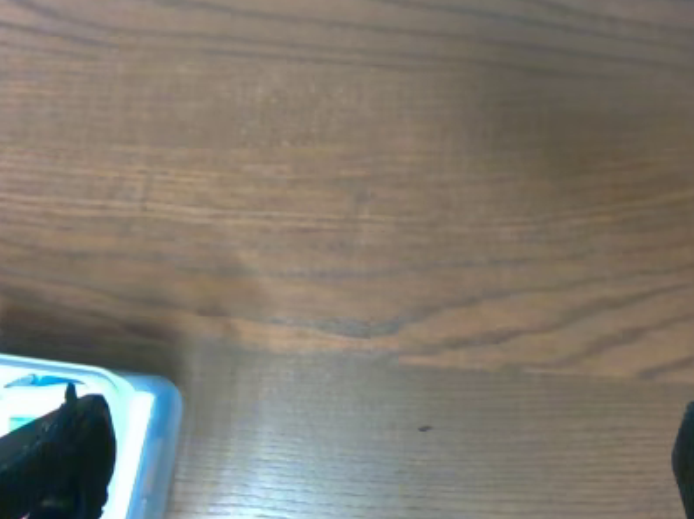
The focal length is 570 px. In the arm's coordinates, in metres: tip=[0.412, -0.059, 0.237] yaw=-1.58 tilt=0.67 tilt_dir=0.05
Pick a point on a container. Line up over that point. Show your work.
Container: at (144, 397)
Spot straight below the gripper: (416, 397)
Offset right in the picture ≈ -0.146 m
Offset up in the picture ≈ 0.001 m
Picture right, in the arm's axes = (cos(yaw), sin(yaw)) = (cos(-1.58), sin(-1.58)) = (-0.009, -1.000)
Picture up, in the arm's axes = (-sin(yaw), cos(yaw)) = (1.000, -0.009)
Move = offset right · picture right + offset up · picture up = -0.146 · (-0.009, -1.000) + 0.001 · (1.000, -0.009) = (0.002, 0.146) m
New position = tip + move = (0.412, -0.059) + (0.002, 0.146) = (0.414, 0.087) m
Distance to move = √(0.002² + 0.146²) = 0.146 m
Lined up already (within 0.02 m)? 0.146 ≥ 0.02, so no
